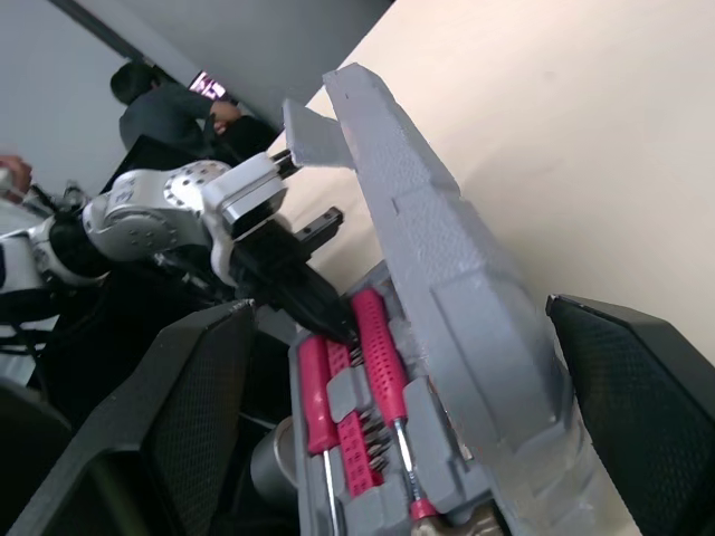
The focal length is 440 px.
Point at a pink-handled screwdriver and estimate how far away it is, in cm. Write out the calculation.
Pixel: (311, 352)
Edges: (309, 438), (337, 434)
Size in the image = sqrt((337 - 309)^2 + (438 - 434)^2) = 28 px
Physical size: about 1.7 cm
Distance from the camera = focal length * physical size / size in the image = 440 * 1.7 / 28 = 26.7 cm
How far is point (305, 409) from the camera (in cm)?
26.4
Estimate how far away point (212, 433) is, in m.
0.074
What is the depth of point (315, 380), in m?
0.270
